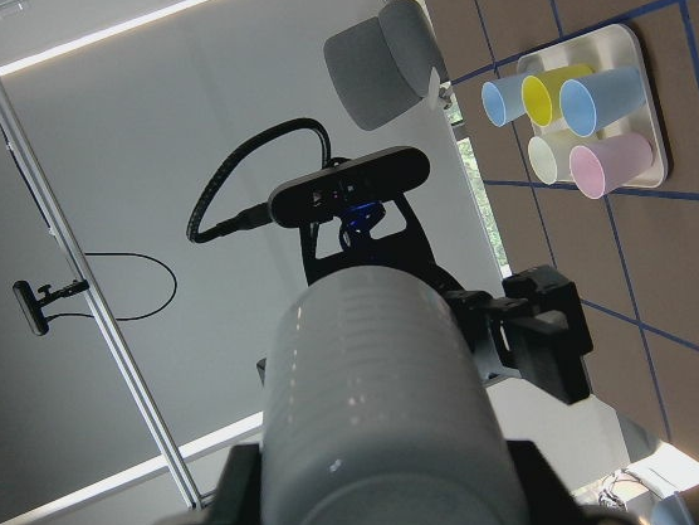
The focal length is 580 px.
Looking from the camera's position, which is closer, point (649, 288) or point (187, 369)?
point (649, 288)

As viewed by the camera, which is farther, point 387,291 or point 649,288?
point 649,288

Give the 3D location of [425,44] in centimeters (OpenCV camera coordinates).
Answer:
(26.6, -76.3, 205.2)

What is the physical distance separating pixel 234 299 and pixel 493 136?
155.0 centimetres

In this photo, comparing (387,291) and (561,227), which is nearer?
(387,291)

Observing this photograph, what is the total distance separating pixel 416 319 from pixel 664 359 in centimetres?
94.8

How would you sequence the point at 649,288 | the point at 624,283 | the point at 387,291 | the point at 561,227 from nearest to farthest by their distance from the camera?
the point at 387,291
the point at 649,288
the point at 624,283
the point at 561,227

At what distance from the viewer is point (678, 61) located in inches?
26.65

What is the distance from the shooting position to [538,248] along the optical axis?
1.23 meters

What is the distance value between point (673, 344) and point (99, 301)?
1111mm

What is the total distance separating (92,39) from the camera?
87.03 inches

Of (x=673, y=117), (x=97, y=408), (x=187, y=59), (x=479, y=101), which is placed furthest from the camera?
(x=97, y=408)

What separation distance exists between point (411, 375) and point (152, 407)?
1.34m

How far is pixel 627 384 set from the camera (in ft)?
3.62

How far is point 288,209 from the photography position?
0.31 metres

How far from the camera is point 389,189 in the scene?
1.016 ft

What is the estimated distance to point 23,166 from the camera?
3.901ft

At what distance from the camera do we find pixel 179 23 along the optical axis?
224.3 cm

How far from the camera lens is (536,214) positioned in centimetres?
118.3

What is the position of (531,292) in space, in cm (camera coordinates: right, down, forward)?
(7.7, 1.3, 25.0)

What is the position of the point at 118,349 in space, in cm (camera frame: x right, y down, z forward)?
(-51.4, 19.3, 129.6)

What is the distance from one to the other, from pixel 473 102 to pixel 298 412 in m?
1.22

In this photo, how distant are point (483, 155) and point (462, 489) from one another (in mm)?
1271
